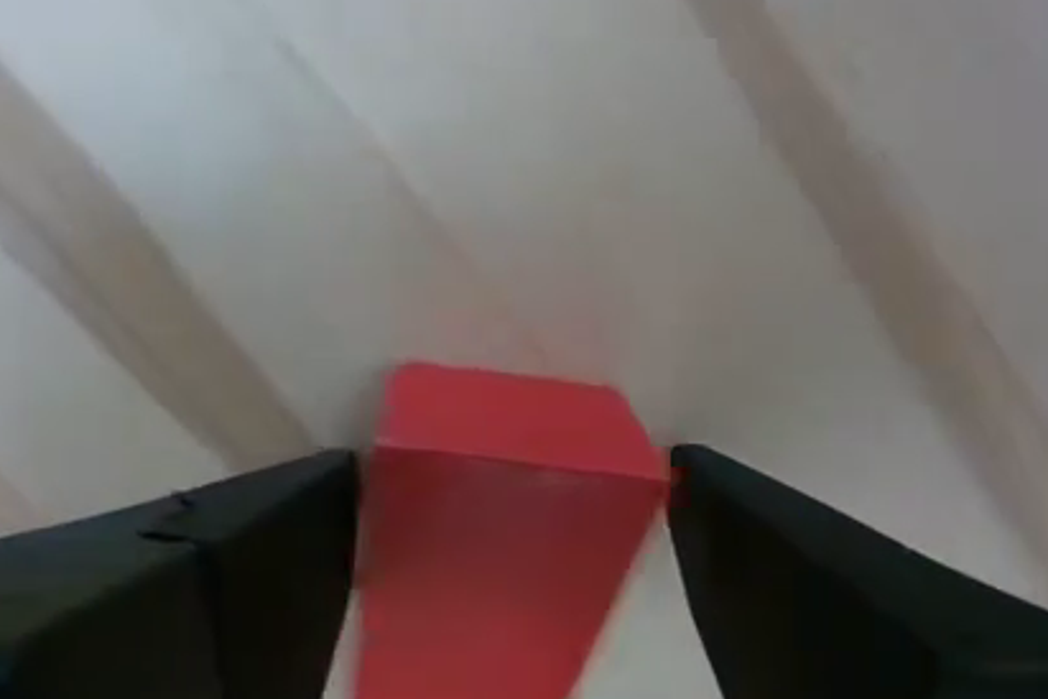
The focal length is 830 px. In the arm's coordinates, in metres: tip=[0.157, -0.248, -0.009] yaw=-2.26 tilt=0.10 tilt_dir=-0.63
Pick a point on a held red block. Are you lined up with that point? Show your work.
Held red block: pixel (503, 577)
Where the gripper would land: (510, 486)
Error right in the image ≈ -0.002 m
Error up in the image ≈ -0.005 m
Image right, in the arm's axes = (cos(yaw), sin(yaw)) = (cos(-2.26), sin(-2.26)) = (-0.636, -0.772)
Image up, in the arm's axes = (-sin(yaw), cos(yaw)) = (0.772, -0.636)
Move = error right × image right + error up × image up = -0.002 × (-0.636, -0.772) + (-0.005) × (0.772, -0.636) = (-0.003, 0.005) m
New position = tip + move = (0.157, -0.248) + (-0.003, 0.005) = (0.154, -0.243) m
Distance to move = √((-0.003)² + 0.005²) = 0.006 m
Lined up (within 0.02 m)? 0.006 < 0.02, so yes
